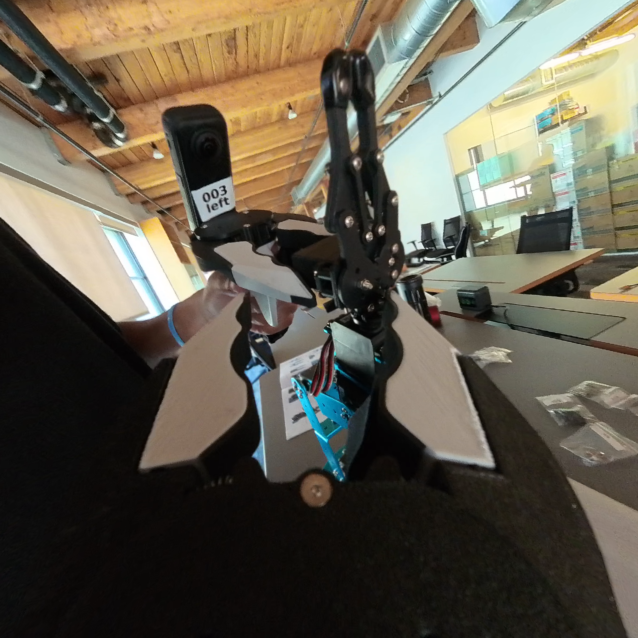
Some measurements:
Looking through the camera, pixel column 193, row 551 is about 44 mm away.
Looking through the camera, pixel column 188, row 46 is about 2401 mm away.
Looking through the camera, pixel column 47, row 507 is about 158 mm away.
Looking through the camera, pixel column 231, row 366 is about 86 mm away.
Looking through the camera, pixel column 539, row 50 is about 3090 mm away.
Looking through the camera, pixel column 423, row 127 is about 5000 mm away.
